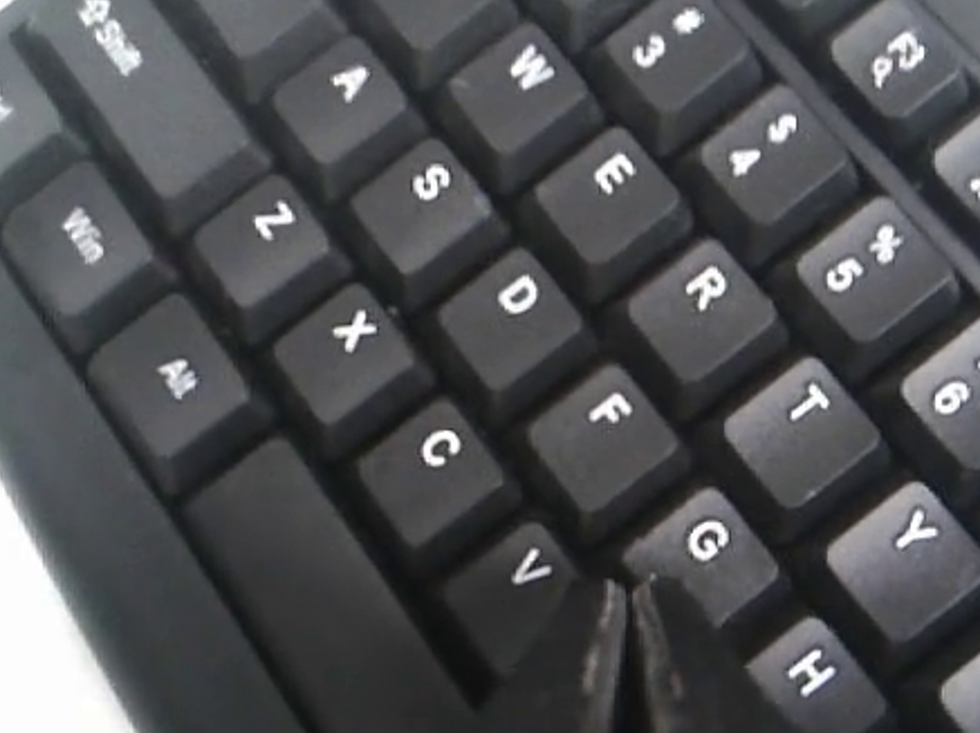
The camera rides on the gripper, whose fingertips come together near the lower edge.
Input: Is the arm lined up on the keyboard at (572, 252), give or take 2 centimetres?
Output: No.
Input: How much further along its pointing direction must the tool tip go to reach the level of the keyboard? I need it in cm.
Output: 3.6 centimetres.
